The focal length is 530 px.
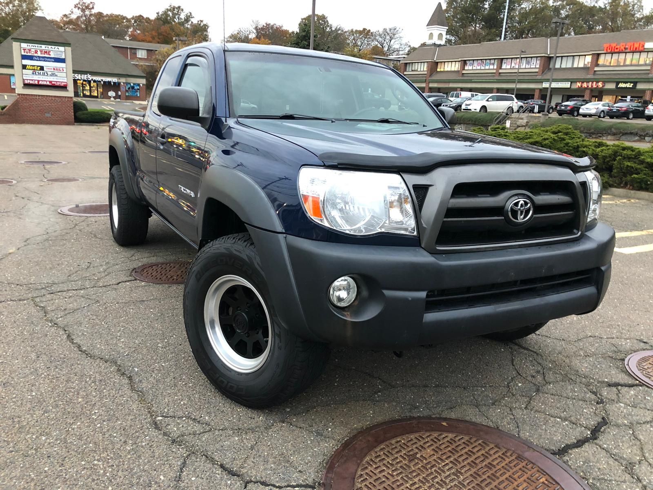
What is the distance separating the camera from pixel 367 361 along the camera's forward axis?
3322mm

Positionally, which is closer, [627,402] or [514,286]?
[514,286]

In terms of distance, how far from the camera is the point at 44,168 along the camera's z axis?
1130 centimetres

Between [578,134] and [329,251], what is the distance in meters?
11.7

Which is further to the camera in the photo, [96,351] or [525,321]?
[96,351]

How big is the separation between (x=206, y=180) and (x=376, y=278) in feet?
3.97

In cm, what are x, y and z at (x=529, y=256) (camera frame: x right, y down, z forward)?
(94, 5, 242)

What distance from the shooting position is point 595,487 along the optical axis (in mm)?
2270

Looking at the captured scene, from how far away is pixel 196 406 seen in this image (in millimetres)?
2738

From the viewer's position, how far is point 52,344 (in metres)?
3.34

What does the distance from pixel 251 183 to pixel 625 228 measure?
281 inches

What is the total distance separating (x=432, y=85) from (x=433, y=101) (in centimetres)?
3765

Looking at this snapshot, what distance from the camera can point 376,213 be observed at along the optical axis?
2.21 metres

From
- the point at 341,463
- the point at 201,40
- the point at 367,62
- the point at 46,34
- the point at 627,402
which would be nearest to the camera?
the point at 341,463

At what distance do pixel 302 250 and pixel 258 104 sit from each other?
4.87ft

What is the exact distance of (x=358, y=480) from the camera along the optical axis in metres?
2.23

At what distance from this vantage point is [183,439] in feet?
8.10

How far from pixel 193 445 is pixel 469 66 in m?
75.7

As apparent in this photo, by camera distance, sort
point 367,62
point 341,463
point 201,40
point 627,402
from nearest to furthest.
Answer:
1. point 341,463
2. point 627,402
3. point 367,62
4. point 201,40

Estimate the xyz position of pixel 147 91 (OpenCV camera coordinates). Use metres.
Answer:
(-24.45, -20.95, 71.88)

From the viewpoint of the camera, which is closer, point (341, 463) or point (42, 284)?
point (341, 463)

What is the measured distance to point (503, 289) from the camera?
8.02ft

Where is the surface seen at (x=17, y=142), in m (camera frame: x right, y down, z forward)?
(-9.98, -3.31, 17.02)
